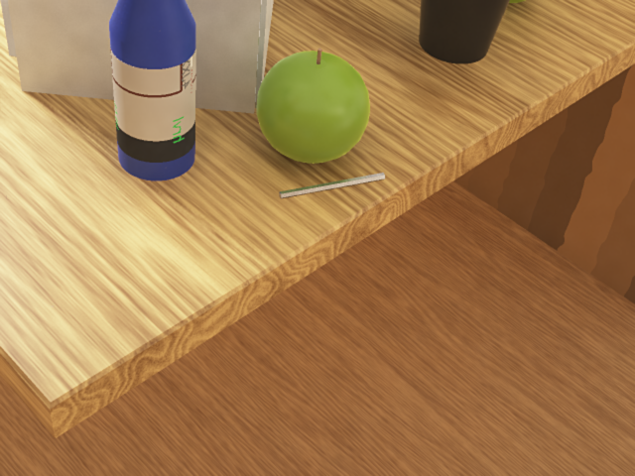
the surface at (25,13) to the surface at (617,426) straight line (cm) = 123
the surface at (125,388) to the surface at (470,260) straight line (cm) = 131
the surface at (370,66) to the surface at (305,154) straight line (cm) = 15
